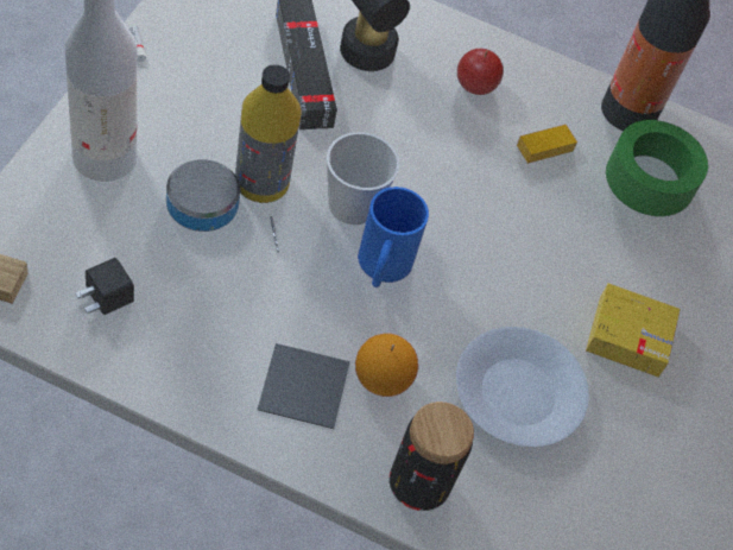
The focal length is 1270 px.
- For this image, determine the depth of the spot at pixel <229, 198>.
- About 4.8ft.
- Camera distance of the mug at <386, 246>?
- About 4.5ft.
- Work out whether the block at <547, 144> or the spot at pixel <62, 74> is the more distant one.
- The spot at pixel <62, 74>.
